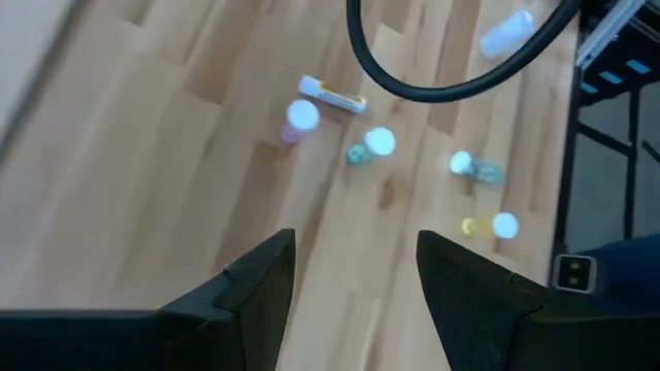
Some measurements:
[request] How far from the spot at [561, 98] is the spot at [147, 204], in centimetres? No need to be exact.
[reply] Roughly 56 cm in a straight line.
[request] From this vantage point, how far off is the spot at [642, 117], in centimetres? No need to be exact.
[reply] That's 194 cm.
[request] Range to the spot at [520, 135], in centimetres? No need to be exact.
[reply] It's about 45 cm away.
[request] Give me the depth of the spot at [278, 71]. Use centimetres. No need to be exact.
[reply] Maybe 35 cm.
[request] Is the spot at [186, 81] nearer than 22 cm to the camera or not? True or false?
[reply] false
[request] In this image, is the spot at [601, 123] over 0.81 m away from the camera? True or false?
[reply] true
